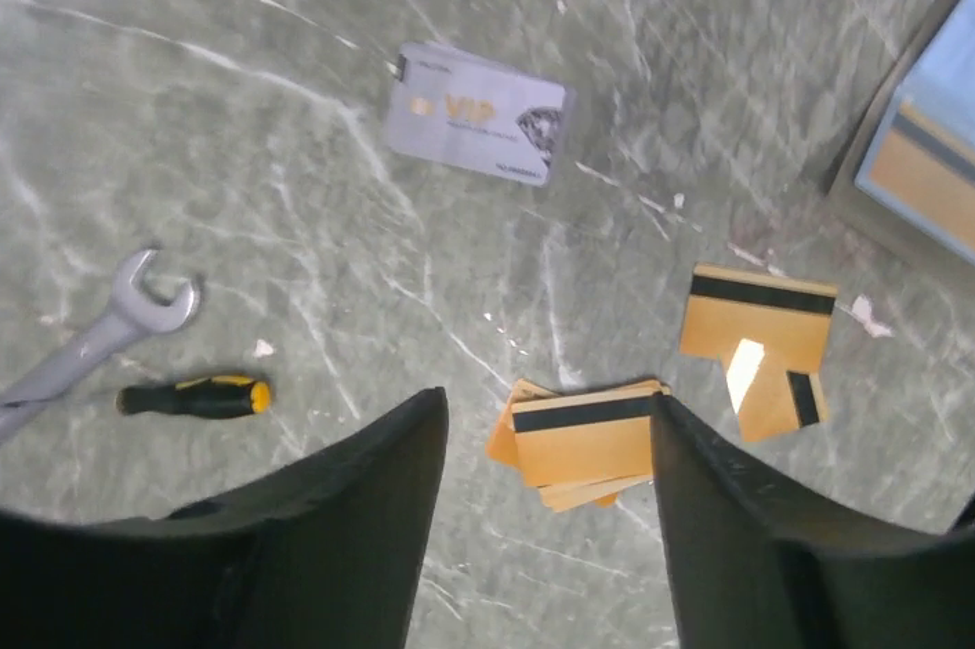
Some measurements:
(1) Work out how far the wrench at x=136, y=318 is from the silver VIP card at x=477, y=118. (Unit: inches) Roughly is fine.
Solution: 9 in
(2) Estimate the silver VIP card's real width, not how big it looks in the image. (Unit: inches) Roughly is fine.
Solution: 2 in
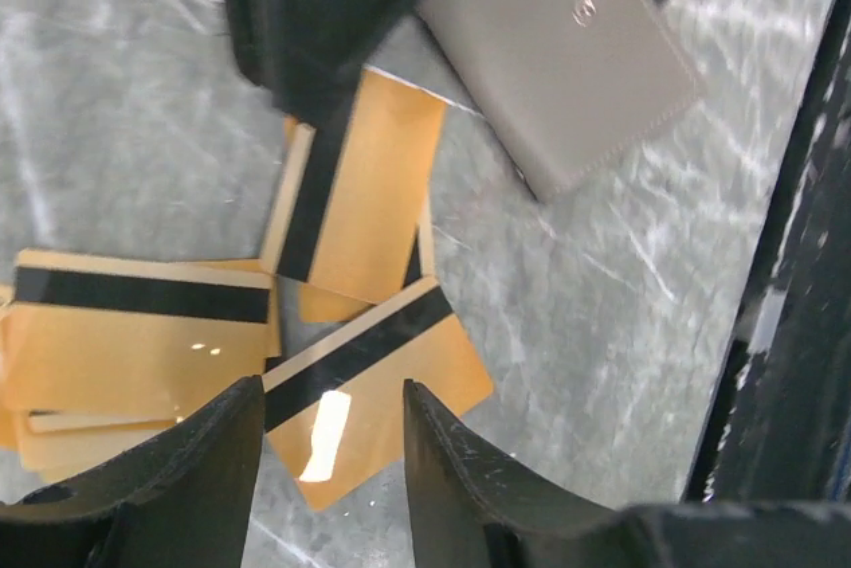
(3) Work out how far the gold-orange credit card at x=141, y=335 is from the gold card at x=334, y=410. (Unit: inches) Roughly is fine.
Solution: 3 in
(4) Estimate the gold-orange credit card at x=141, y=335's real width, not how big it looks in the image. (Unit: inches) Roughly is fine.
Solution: 2 in
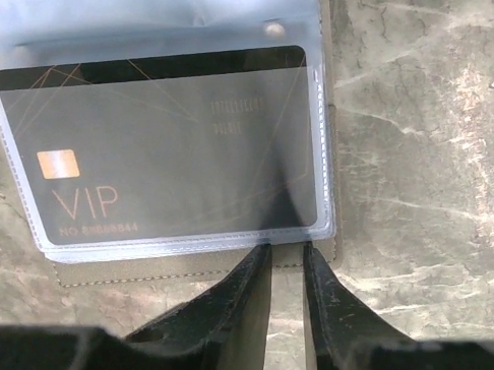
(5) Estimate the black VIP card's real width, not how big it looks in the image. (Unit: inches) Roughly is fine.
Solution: 2 in
